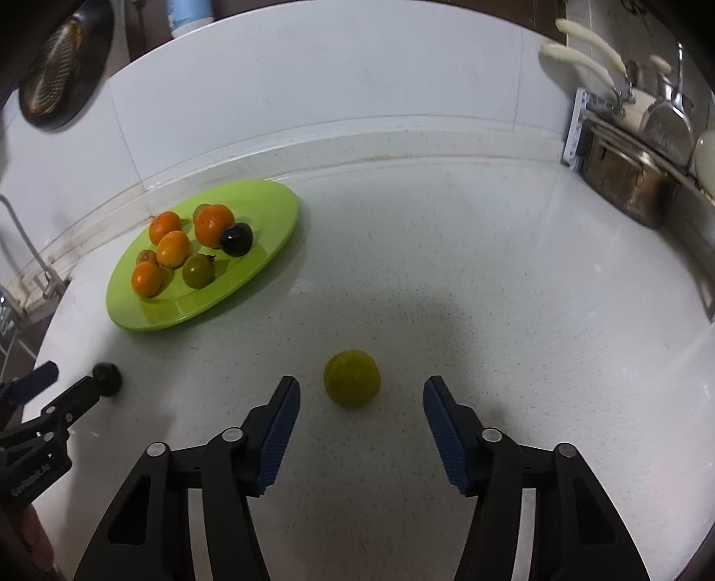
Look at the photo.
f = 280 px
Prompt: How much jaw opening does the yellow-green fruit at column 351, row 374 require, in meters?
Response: ~0.027 meters

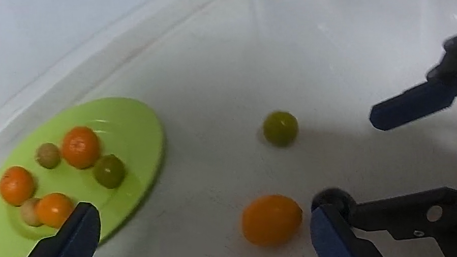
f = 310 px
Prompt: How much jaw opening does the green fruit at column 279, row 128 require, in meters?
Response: ~0.029 meters

